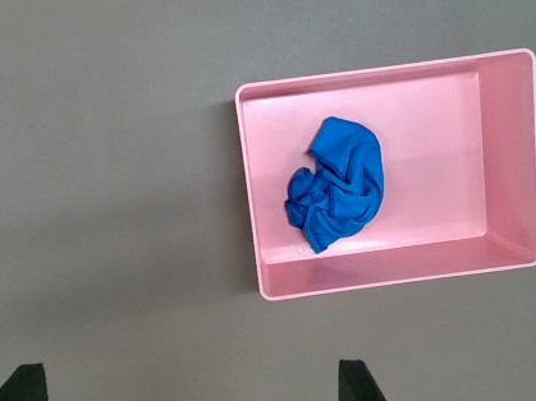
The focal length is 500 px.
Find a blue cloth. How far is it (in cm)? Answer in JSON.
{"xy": [331, 202], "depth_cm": 60.0}
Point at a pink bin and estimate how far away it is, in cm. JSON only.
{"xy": [454, 121], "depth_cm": 62.3}
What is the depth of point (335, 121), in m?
0.617
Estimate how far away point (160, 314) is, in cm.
66.2
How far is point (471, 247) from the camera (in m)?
0.621
